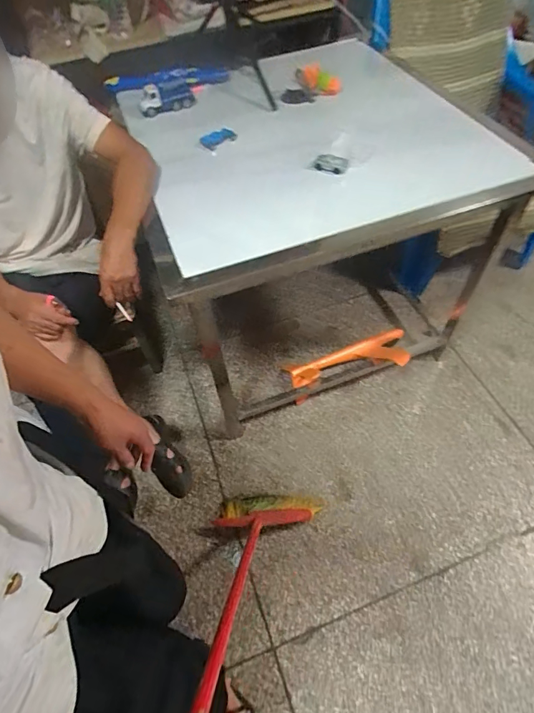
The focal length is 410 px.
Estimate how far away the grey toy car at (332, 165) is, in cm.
92.2
